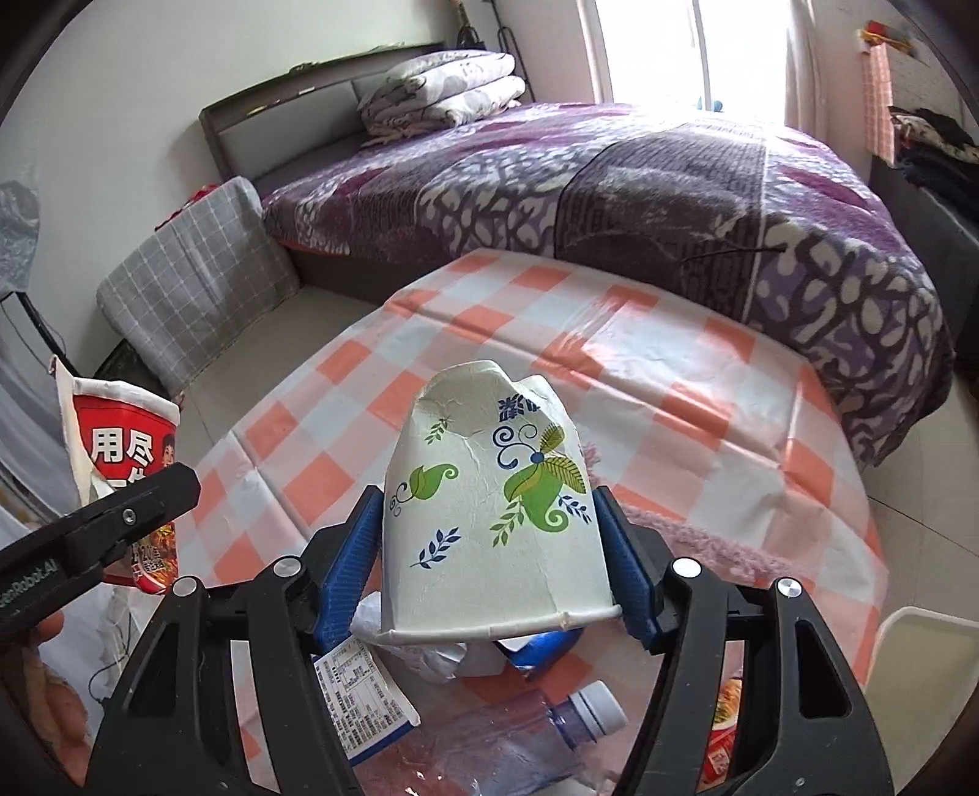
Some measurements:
<question>will need to grip the dented white paper cup, how wide is it</question>
<answer>roughly 5.6 centimetres</answer>
